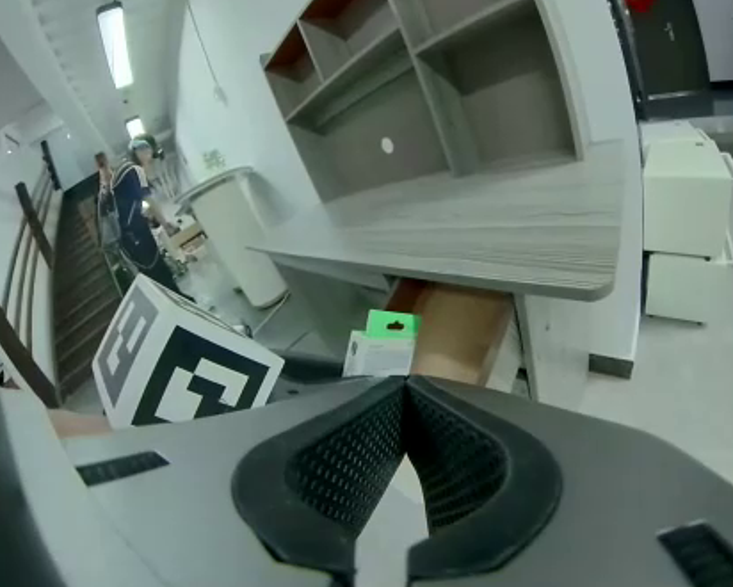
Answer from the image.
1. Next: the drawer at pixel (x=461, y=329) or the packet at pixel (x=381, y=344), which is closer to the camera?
the packet
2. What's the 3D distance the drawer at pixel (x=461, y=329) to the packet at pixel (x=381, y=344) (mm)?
149 mm
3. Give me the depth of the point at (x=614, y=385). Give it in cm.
60.0 cm
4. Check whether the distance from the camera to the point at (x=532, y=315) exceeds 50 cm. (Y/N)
N
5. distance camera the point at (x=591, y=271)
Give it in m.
0.139 m
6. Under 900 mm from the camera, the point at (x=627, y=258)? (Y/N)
Y
